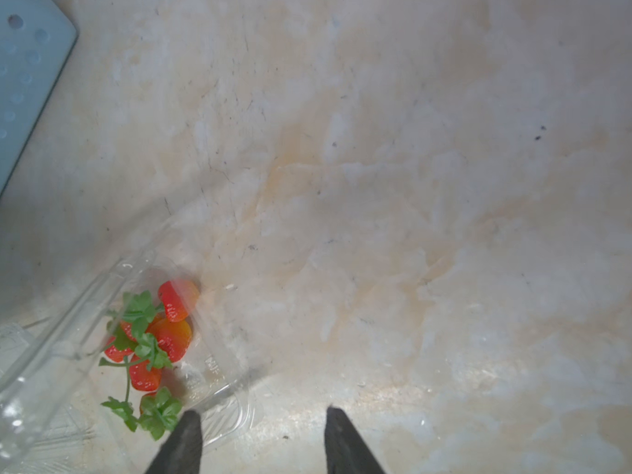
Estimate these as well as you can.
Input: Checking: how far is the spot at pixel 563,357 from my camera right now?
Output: 155 mm.
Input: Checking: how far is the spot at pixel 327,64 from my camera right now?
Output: 160 mm.
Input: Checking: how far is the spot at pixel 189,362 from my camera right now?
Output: 193 mm.
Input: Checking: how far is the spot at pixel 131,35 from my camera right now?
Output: 179 mm.
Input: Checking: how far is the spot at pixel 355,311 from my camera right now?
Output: 170 mm.
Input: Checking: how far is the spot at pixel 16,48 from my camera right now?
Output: 162 mm.
